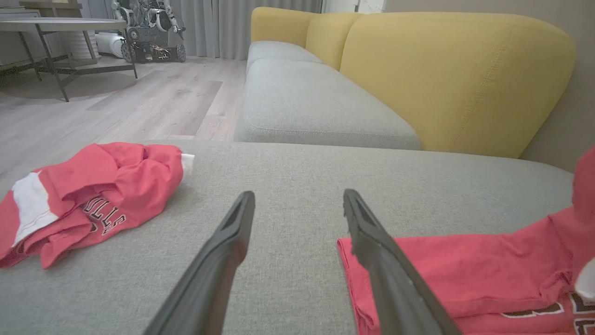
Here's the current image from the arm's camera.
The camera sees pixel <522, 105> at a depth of 0.588 metres.
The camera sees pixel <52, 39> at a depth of 2.161 metres.
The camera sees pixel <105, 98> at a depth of 1.533 metres.
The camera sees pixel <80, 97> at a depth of 1.501 metres.
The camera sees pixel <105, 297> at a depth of 0.184 metres.
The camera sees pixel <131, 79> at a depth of 1.974 metres.
